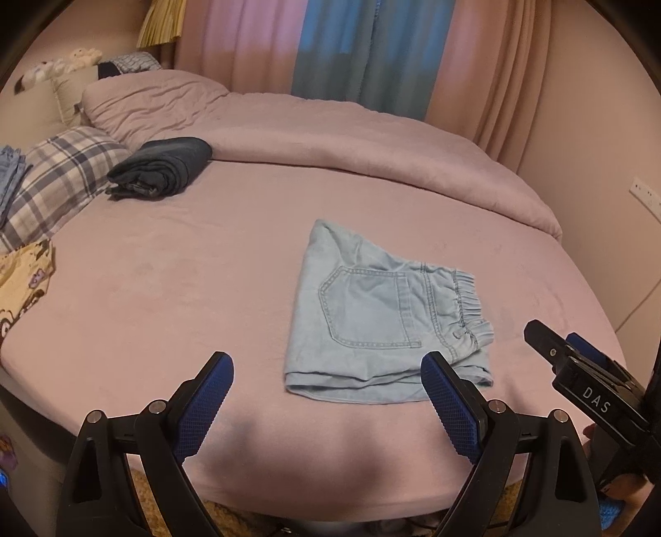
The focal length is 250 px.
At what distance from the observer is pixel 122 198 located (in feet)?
1.43

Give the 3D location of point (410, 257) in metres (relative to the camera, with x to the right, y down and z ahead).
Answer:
(0.139, -0.036, 0.399)

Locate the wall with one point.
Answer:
(599, 145)

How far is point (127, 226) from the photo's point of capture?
0.37m

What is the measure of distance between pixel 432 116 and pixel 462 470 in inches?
61.04

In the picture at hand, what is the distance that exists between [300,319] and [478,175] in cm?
69.1

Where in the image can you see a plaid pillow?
[58,186]

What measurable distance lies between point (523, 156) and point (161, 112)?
6.475ft

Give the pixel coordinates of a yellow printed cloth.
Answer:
(21,281)

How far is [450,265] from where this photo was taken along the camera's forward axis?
398 millimetres

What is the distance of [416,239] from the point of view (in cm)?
43.9

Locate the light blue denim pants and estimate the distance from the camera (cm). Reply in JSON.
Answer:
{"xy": [380, 322], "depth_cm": 25.8}

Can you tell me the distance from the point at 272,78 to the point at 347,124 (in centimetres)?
76.0

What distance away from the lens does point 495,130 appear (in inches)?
42.88

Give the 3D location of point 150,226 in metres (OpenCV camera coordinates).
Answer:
(-0.315, -0.095, 0.376)

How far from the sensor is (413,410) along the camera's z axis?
21.4 centimetres

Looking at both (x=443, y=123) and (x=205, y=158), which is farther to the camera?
(x=443, y=123)

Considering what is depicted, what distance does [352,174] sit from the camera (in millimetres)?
614

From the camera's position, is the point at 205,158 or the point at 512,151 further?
the point at 512,151

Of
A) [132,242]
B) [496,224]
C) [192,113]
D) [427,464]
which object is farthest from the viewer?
[192,113]

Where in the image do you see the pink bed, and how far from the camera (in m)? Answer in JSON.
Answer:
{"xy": [165, 289], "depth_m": 0.287}

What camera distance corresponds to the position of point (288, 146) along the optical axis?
58.1 cm

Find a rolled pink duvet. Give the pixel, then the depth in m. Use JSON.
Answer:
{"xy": [351, 141], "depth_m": 0.599}
